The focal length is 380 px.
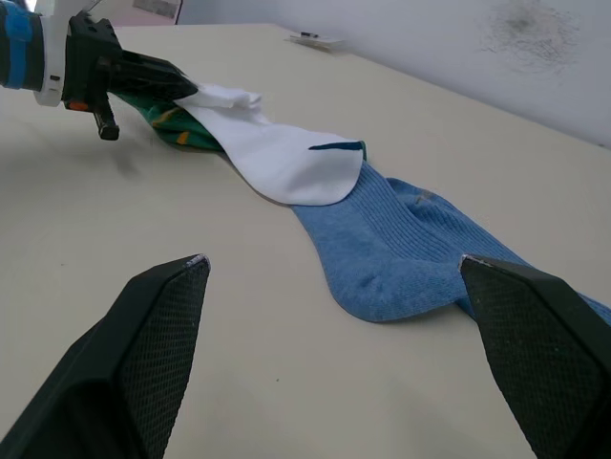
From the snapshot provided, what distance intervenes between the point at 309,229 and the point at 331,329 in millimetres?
82

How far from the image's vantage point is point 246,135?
328 mm

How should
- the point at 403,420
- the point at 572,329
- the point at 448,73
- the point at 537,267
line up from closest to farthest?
1. the point at 572,329
2. the point at 403,420
3. the point at 537,267
4. the point at 448,73

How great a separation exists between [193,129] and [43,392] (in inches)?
11.56

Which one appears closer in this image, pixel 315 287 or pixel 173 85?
pixel 315 287

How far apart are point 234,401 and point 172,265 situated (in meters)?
0.096

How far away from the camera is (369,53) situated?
705mm

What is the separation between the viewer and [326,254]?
238 millimetres

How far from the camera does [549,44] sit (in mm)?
514

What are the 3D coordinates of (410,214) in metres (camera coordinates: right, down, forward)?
(0.075, -0.009, 0.268)

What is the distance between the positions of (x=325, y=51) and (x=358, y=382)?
0.664m

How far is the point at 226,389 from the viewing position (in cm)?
16.0

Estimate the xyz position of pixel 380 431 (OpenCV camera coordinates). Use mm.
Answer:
(32, 87, 157)

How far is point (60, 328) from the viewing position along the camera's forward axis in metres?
0.170

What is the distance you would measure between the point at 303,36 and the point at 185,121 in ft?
1.569

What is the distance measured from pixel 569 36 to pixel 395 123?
0.939 feet

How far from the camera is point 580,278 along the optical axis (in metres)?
0.263

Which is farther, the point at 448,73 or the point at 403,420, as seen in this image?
the point at 448,73

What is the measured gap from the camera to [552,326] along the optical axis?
6.6 cm

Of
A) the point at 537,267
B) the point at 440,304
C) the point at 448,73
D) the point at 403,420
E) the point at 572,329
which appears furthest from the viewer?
the point at 448,73

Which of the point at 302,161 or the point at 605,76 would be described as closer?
the point at 302,161

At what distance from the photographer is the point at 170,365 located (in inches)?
2.90

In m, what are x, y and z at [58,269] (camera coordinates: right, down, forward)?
(-0.133, 0.022, 0.200)
